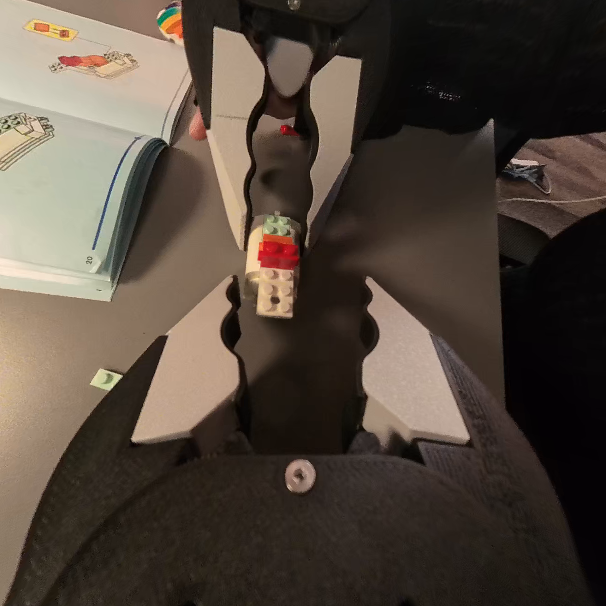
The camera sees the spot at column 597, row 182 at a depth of 189.4cm.
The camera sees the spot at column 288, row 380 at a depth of 14.6cm.
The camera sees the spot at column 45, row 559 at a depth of 4.3cm.
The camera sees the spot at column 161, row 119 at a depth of 19.0cm.
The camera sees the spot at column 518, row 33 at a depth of 18.6cm.
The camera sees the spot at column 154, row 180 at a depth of 17.5cm.
